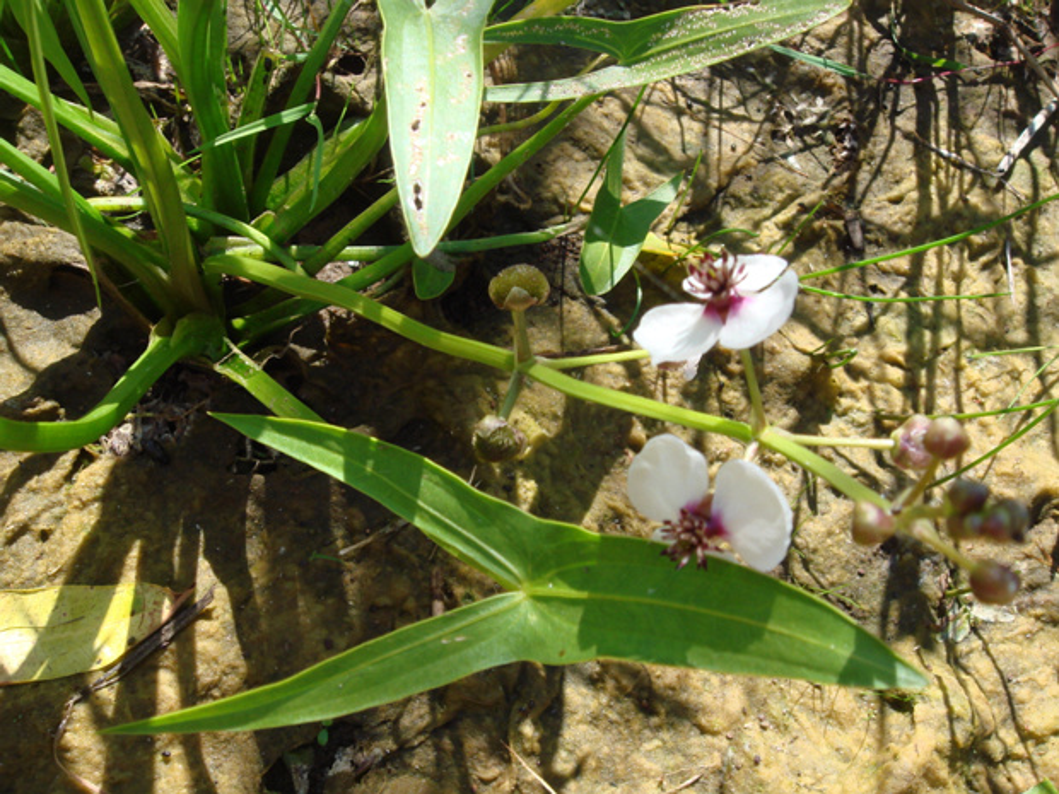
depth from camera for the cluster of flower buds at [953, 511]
13.9 centimeters
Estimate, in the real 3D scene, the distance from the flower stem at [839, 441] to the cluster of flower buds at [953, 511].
2.8 centimeters
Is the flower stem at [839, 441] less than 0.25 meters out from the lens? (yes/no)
yes
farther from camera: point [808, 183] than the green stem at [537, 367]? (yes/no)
yes
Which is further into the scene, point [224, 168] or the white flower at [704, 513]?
point [224, 168]
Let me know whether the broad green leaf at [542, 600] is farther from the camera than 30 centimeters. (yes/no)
no
